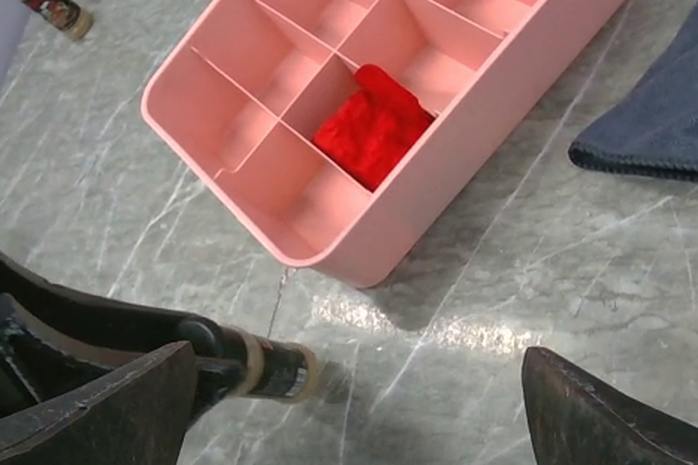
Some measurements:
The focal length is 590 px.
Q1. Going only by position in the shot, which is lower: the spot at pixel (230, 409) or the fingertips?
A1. the spot at pixel (230, 409)

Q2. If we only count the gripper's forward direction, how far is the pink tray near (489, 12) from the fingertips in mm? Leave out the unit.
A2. 346

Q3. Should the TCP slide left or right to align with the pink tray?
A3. right

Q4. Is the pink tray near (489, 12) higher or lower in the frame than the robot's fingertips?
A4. higher

